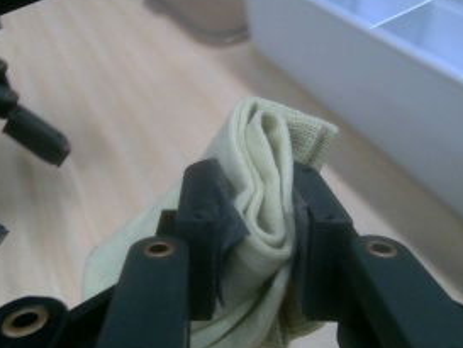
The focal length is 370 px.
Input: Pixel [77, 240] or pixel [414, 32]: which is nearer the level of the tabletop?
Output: pixel [77, 240]
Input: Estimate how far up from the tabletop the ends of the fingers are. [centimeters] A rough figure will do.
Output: 9
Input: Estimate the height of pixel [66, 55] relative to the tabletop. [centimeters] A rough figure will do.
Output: 0
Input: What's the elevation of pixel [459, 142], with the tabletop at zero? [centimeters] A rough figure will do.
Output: 5
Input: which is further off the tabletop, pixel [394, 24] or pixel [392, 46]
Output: pixel [392, 46]
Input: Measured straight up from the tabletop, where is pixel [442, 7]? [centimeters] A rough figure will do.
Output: 5
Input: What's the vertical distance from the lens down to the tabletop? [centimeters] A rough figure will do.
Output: 18
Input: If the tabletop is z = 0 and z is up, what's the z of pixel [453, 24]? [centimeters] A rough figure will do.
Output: 4
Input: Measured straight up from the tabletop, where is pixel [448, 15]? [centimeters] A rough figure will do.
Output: 5
